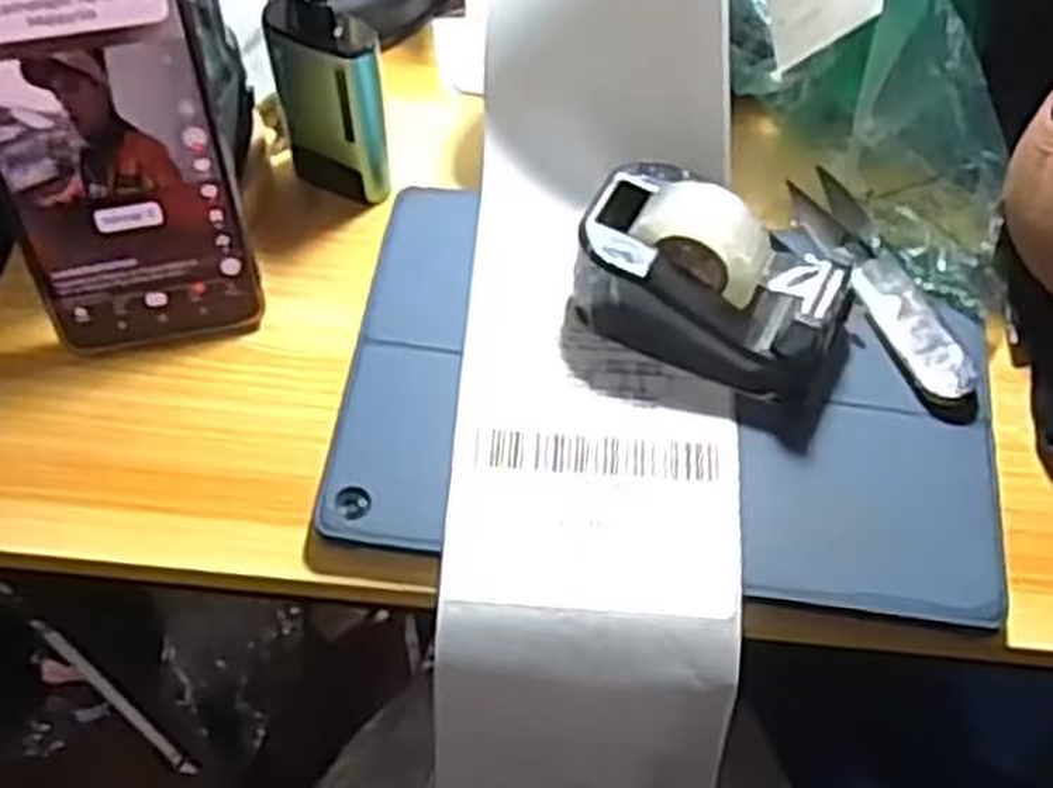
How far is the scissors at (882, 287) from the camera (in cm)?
44.1
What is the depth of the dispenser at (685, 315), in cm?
41.2
